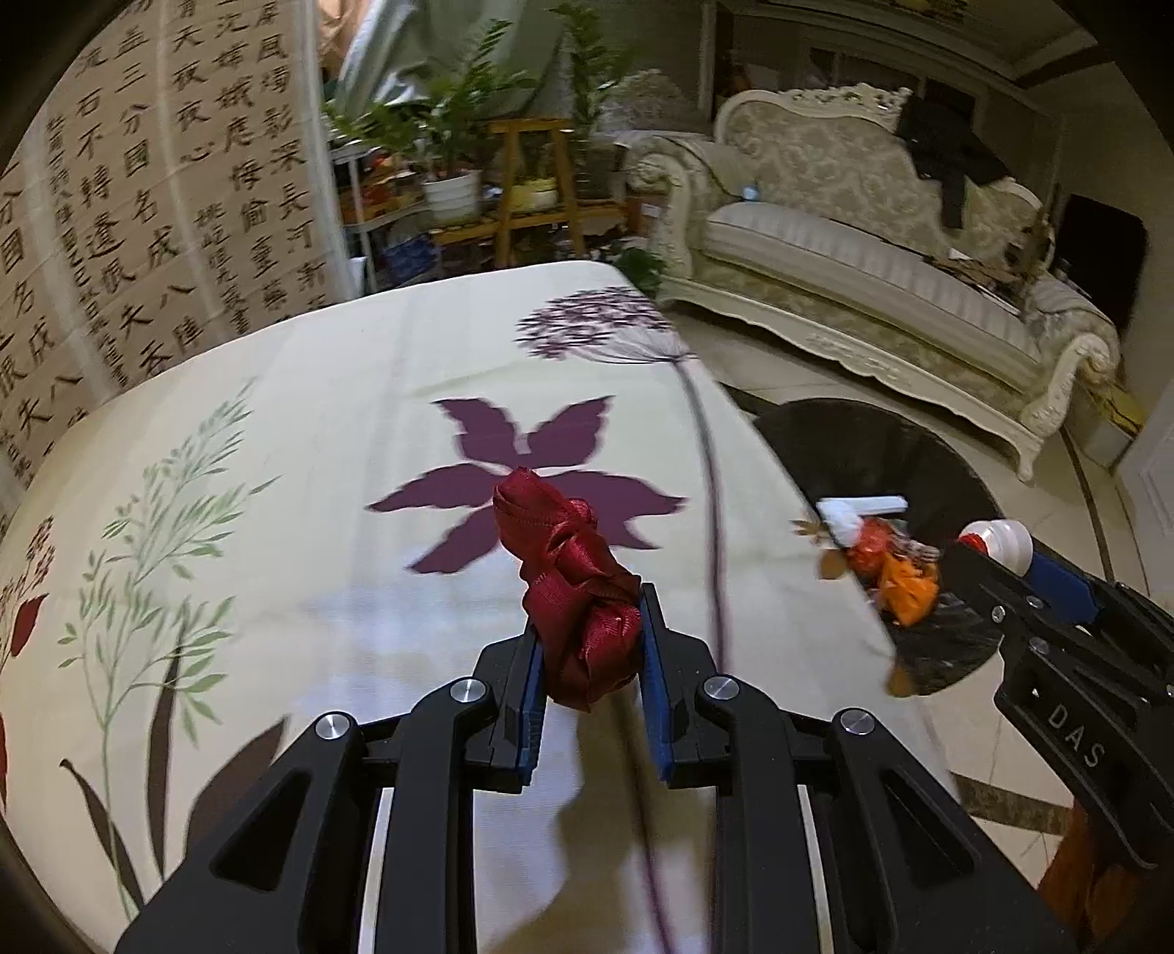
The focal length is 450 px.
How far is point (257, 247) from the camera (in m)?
0.629
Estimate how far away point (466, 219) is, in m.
0.971
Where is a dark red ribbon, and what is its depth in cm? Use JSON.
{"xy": [580, 601], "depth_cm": 9.8}
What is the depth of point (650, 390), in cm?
24.3
